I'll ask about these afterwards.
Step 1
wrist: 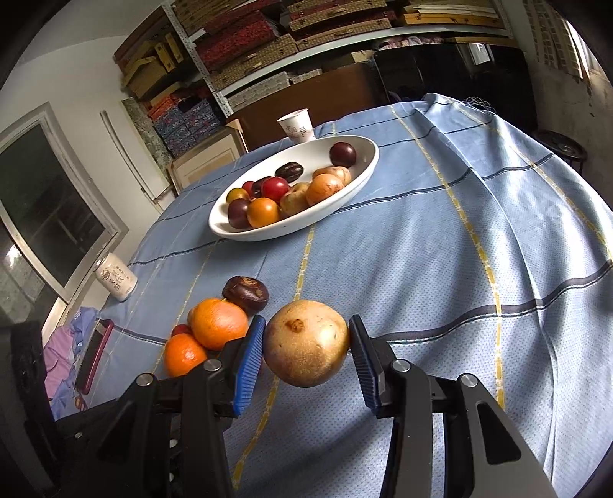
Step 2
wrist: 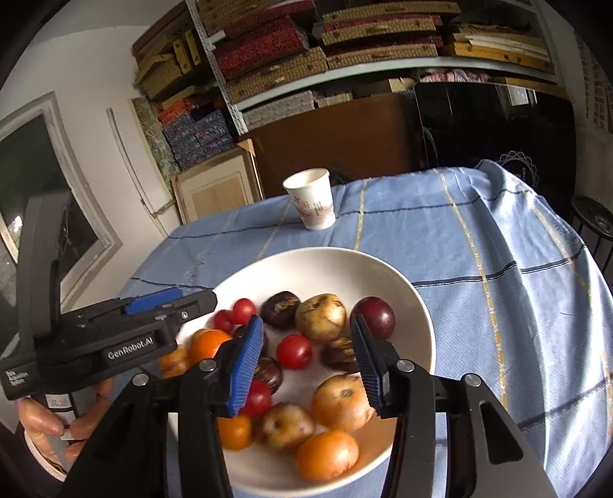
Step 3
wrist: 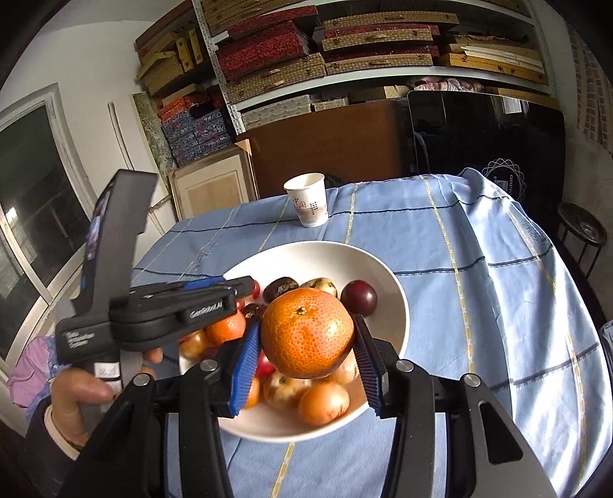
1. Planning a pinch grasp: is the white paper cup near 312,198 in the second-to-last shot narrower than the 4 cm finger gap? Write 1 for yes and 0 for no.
0
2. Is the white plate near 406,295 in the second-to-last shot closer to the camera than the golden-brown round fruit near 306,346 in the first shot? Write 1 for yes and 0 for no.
0
